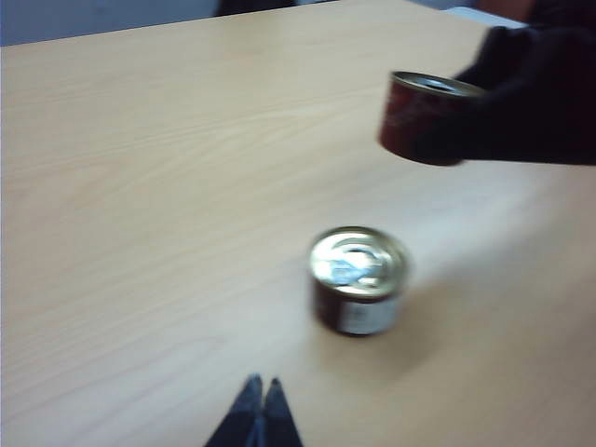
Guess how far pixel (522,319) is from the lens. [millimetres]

255 mm

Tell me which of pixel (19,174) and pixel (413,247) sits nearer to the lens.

Pixel (413,247)

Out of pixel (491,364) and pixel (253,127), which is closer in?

Pixel (491,364)

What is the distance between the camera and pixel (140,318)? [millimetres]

245 mm

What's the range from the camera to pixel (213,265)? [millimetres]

281 mm

